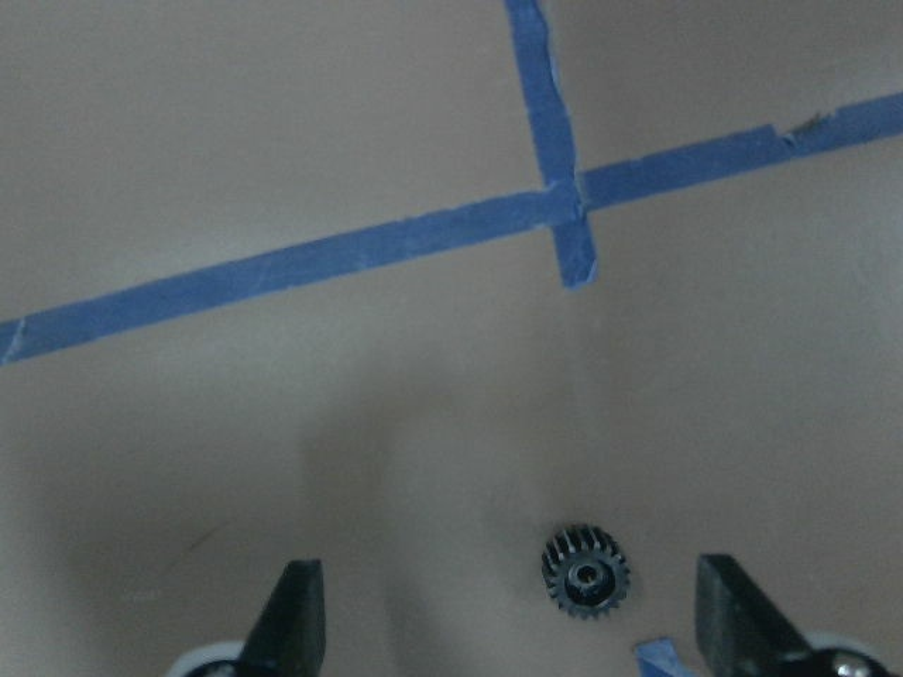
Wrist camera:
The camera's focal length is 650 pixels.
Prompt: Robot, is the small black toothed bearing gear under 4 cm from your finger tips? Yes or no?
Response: Yes.

